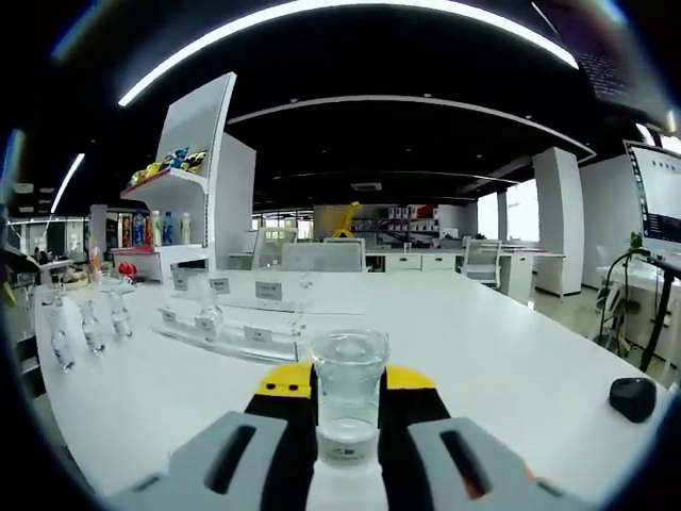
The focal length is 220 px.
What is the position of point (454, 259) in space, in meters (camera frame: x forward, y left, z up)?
(2.343, -1.189, -0.028)

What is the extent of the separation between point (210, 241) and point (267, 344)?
41.25 inches

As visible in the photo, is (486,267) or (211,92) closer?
(211,92)

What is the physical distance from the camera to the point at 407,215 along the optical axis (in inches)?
198.04

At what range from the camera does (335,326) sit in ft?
1.481

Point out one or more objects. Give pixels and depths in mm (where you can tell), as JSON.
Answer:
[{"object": "rack", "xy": [236, 324], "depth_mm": 320}, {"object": "small clear glass reagent bottle", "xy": [347, 395]}]

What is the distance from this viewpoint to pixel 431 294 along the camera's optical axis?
69.2 centimetres

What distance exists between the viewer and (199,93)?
101.8 cm

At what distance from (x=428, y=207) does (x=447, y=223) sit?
2.064 ft

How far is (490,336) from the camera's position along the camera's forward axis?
0.344m

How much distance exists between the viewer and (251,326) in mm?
317

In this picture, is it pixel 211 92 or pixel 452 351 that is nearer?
pixel 452 351

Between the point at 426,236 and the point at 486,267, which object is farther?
the point at 426,236

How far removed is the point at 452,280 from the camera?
905 mm

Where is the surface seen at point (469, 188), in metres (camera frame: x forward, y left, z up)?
(4.728, -2.922, 1.645)

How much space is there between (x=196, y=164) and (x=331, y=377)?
137.6 centimetres

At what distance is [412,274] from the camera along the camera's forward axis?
1.109 meters

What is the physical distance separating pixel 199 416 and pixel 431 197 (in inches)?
214.13
